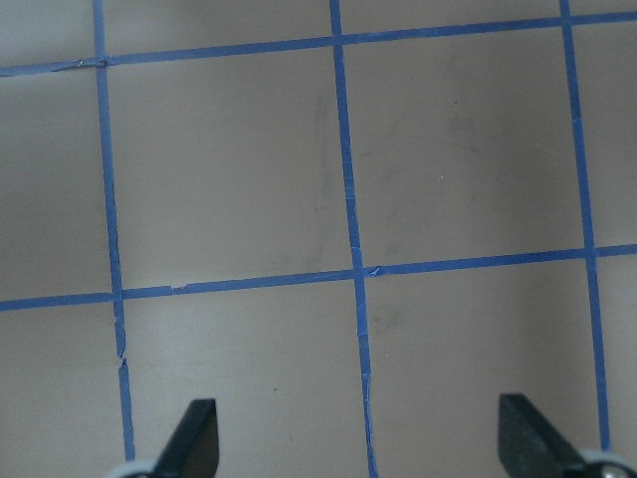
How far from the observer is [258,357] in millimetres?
463

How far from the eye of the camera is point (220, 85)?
46.5 cm

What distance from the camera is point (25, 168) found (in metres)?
0.463

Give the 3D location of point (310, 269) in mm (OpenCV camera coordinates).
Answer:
(-10, 29, 464)

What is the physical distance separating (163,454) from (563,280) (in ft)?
1.484

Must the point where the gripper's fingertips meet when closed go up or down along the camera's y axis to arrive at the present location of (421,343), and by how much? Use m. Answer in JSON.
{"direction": "down", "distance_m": 0.045}

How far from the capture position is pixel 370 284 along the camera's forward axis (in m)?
0.464

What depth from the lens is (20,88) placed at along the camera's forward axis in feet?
1.522

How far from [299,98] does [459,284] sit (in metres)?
0.247

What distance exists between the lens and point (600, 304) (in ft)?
1.525

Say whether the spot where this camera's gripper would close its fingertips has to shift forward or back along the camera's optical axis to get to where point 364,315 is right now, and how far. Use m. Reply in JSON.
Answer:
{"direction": "forward", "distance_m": 0.303}

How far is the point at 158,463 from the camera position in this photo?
11.1 cm

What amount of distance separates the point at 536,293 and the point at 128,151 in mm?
434

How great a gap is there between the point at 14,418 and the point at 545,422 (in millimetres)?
514

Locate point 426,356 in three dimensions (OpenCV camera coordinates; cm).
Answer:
(10.7, 11.6, 46.4)

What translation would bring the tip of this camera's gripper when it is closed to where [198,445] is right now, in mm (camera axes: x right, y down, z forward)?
(-45, -3, -38)

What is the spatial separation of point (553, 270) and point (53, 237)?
50.4 cm

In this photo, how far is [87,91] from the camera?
0.464 meters

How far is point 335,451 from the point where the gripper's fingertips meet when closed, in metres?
0.339

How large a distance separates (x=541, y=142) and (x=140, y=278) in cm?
42.6

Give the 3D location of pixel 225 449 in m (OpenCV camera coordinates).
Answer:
(-0.095, 0.209, 0.462)

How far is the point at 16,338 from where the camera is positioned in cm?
46.2
